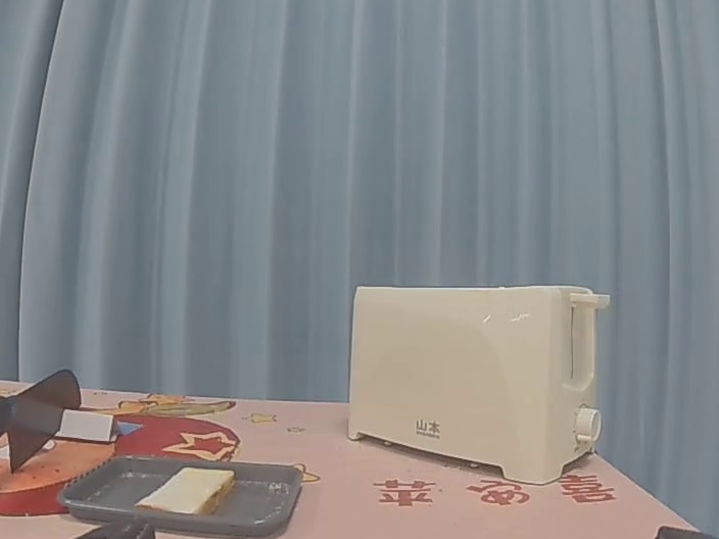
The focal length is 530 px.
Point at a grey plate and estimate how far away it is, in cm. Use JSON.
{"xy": [261, 498], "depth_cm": 35.4}
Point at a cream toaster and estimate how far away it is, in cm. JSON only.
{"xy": [459, 373], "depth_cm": 45.4}
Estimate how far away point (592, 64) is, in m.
1.267
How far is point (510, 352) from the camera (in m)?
0.428
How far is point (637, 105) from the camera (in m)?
1.275
